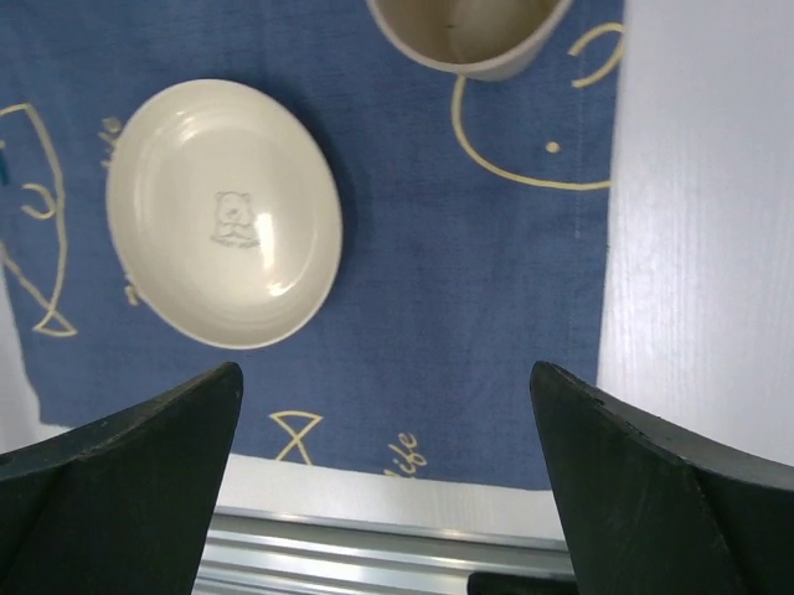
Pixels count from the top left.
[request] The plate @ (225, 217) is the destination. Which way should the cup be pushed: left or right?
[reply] left
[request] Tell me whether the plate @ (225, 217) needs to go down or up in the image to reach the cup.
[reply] up
